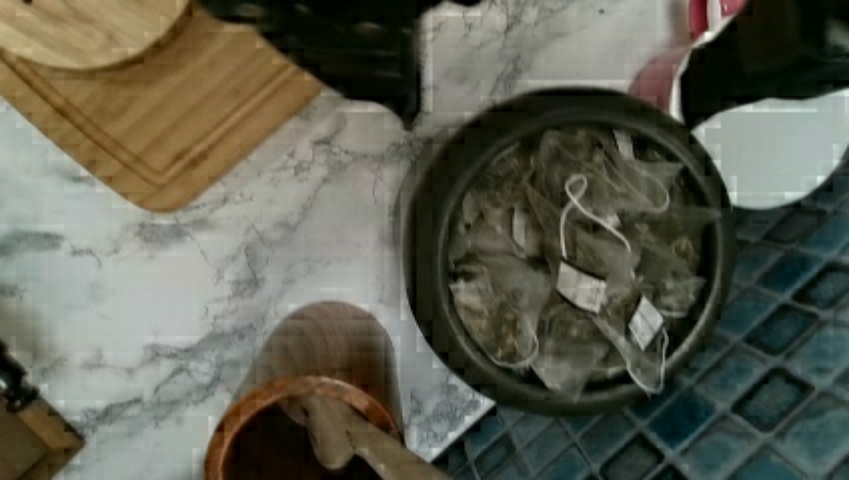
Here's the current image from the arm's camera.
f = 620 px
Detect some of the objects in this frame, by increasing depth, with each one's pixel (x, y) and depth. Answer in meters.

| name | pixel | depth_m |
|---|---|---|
| tea bag | [599, 253] | 0.232 |
| tea bag | [543, 211] | 0.259 |
| tea bag | [647, 373] | 0.273 |
| tea bag | [635, 185] | 0.274 |
| tea bag | [525, 287] | 0.274 |
| tea bag | [559, 157] | 0.275 |
| black round bowl | [441, 189] | 0.276 |
| tea bag | [459, 241] | 0.280 |
| tea bag | [509, 337] | 0.281 |
| tea bag | [497, 189] | 0.282 |
| tea bag | [571, 347] | 0.282 |
| tea bag | [485, 239] | 0.285 |
| tea bag | [527, 233] | 0.286 |
| tea bag | [681, 231] | 0.288 |
| tea bag | [669, 283] | 0.290 |
| wooden spoon | [337, 433] | 0.304 |
| copper pot | [339, 351] | 0.313 |
| round wooden board | [79, 35] | 0.342 |
| wooden cutting board | [159, 129] | 0.376 |
| wooden knife block | [37, 443] | 0.382 |

